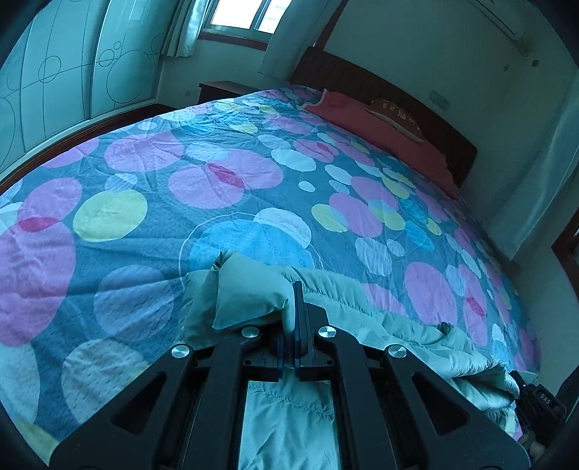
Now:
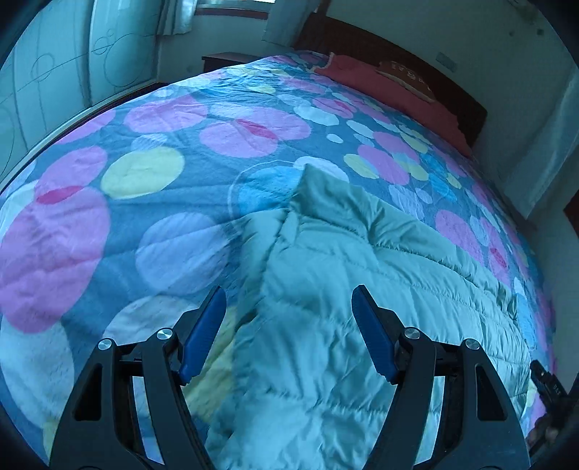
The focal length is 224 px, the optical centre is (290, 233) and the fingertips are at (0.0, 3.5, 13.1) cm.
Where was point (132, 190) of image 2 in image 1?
[98, 234]
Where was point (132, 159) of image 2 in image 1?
[103, 200]
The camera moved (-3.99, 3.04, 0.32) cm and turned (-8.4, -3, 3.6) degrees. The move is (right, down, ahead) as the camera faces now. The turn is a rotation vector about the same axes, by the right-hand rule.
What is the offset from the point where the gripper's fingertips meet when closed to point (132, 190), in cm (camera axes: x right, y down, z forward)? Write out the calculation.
In image 1: (98, 234)
Lens distortion: too large to triangulate
Estimated depth ≈ 18.3 cm
Right of the camera ≈ -16.0 cm
Down from the camera ≈ -4.4 cm
From the fingertips = (right, down, depth) - fingertips = (-16.0, -4.4, 18.3) - (0.0, 3.5, 13.1) = (-16.0, -7.9, 5.2) cm
Would closing now pinch that exact spot? no
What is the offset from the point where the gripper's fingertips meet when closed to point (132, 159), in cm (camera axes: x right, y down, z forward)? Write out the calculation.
In image 1: (103, 200)
Lens distortion: too large to triangulate
Estimated depth ≈ 20.9 cm
Right of the camera ≈ -19.0 cm
Down from the camera ≈ -8.9 cm
From the fingertips = (right, down, depth) - fingertips = (-19.0, -8.9, 20.9) - (0.0, 3.5, 13.1) = (-19.0, -12.4, 7.8) cm
Would closing now pinch that exact spot? no
